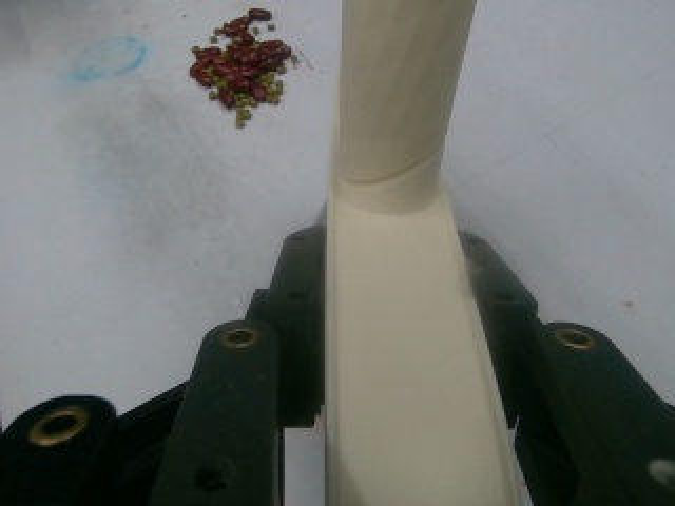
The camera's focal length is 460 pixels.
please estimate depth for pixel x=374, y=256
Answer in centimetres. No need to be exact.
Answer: 9 centimetres.
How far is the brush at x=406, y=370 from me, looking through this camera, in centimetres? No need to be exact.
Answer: 8 centimetres.
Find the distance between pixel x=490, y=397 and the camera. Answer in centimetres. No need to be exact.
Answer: 7 centimetres.
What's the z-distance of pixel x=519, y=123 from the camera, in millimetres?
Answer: 232 millimetres.
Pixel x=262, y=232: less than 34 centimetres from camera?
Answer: Yes.
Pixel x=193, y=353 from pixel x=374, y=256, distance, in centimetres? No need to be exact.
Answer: 12 centimetres.
